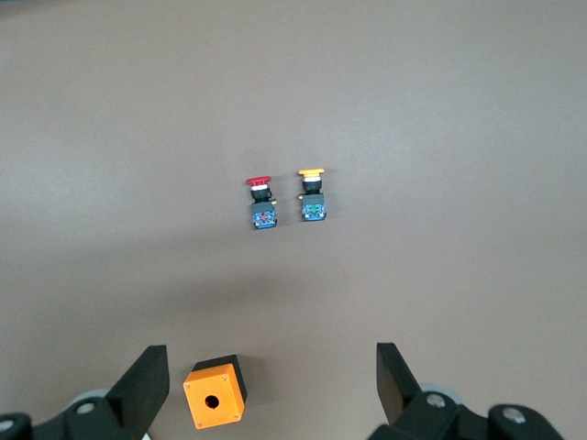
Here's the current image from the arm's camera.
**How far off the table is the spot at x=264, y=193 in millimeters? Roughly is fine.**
23 millimetres

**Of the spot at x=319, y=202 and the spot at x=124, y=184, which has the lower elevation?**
the spot at x=124, y=184

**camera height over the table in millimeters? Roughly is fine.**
555 millimetres

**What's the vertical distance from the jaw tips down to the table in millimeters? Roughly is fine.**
400 millimetres

